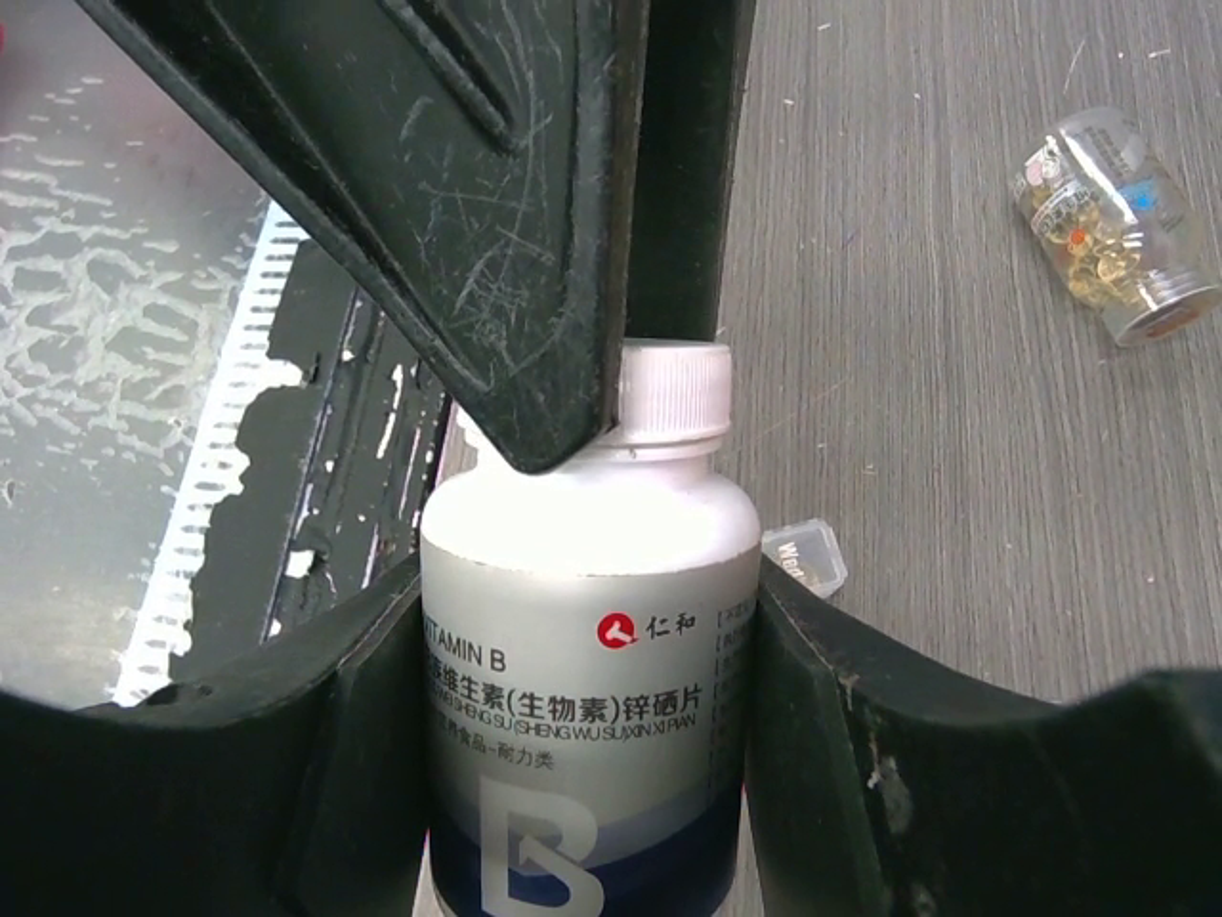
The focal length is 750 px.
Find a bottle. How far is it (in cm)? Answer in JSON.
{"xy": [592, 583], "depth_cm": 9.0}
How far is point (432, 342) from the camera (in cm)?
8.6
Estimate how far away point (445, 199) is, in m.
0.080
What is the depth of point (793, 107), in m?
0.395
